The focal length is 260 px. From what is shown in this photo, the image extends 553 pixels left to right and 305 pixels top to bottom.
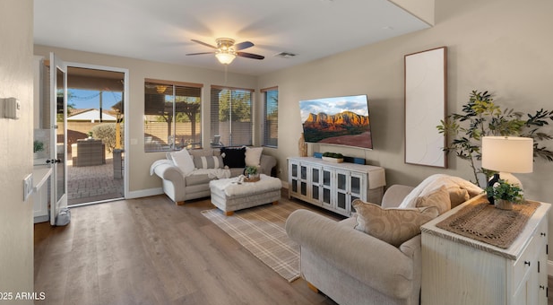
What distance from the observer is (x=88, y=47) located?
14.4 ft

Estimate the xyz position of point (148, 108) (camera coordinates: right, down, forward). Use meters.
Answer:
(-2.64, -0.90, 5.45)

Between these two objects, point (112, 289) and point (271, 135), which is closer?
point (112, 289)

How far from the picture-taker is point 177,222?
12.9 ft

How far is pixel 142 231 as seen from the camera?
3.60 meters

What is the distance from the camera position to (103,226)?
3.80m

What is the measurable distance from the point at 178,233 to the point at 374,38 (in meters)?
3.89

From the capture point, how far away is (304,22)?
3322 millimetres

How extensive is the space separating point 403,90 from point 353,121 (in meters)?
0.82

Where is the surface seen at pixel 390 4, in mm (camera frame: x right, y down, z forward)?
(1201, -1564, 2766)

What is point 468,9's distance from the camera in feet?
9.87

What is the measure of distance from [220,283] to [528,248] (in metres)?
2.28

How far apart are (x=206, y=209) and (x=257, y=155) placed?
5.99ft

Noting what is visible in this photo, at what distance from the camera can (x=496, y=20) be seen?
2.81m

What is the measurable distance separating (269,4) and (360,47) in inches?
79.1

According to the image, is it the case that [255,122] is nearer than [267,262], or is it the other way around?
[267,262]

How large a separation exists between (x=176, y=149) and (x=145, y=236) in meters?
2.71

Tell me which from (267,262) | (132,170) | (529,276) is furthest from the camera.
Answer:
(132,170)

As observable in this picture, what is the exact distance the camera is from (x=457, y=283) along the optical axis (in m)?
1.52

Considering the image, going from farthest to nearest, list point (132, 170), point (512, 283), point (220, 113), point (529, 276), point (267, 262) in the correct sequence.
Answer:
point (220, 113), point (132, 170), point (267, 262), point (529, 276), point (512, 283)

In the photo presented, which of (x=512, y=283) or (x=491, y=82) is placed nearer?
(x=512, y=283)

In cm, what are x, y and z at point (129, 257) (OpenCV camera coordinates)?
(-162, 115, 292)

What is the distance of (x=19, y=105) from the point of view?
1.21 m
